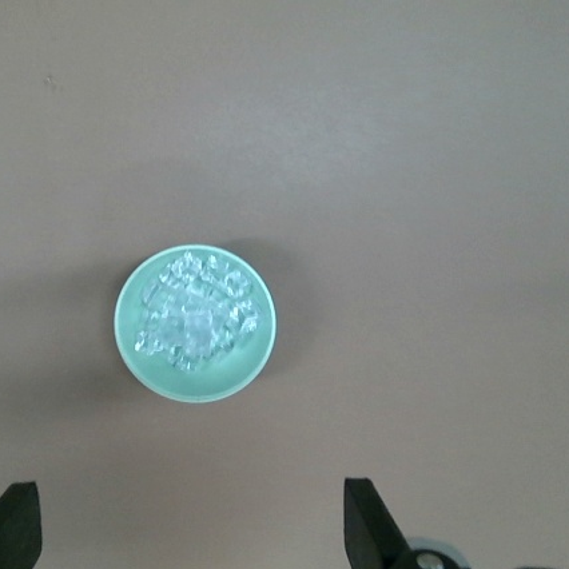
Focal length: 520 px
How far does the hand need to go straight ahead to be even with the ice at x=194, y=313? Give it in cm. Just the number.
29.5

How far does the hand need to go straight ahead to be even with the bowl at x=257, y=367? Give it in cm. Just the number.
27.3

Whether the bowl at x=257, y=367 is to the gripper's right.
yes

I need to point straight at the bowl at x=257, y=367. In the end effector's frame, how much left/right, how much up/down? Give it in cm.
right by 4.0, down by 2.8

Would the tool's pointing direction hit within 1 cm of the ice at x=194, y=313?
no

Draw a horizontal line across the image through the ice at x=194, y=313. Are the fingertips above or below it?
below

